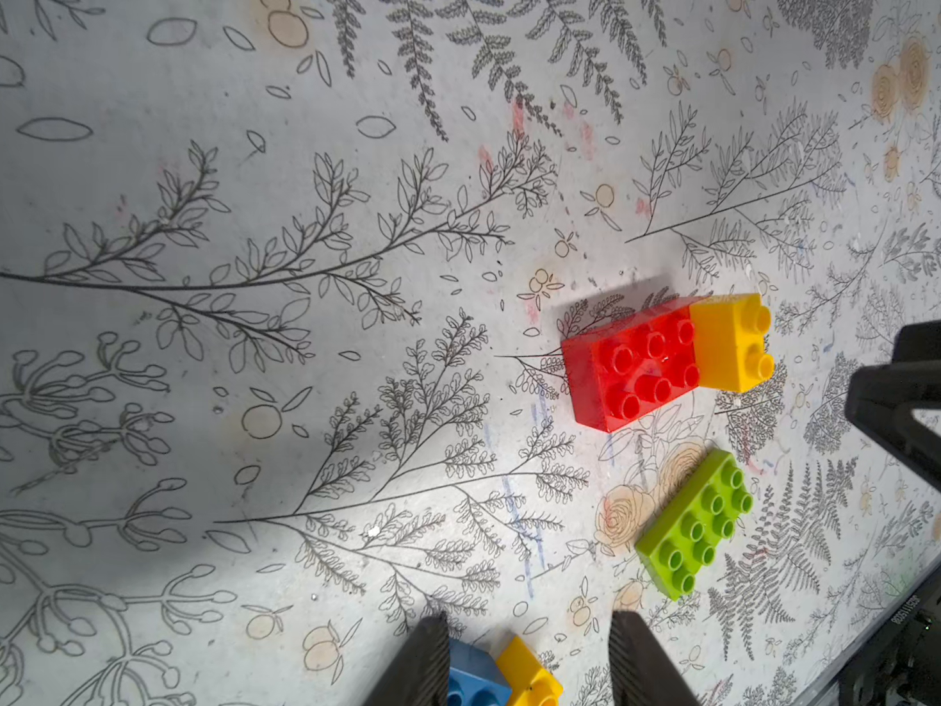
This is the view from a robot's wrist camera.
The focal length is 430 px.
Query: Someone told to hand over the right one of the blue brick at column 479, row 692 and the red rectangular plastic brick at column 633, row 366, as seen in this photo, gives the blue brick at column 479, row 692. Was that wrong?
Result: Yes
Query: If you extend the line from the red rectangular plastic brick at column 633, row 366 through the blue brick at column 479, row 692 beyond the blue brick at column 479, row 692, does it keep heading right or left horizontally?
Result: Left
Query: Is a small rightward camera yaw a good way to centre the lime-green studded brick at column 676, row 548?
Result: Yes
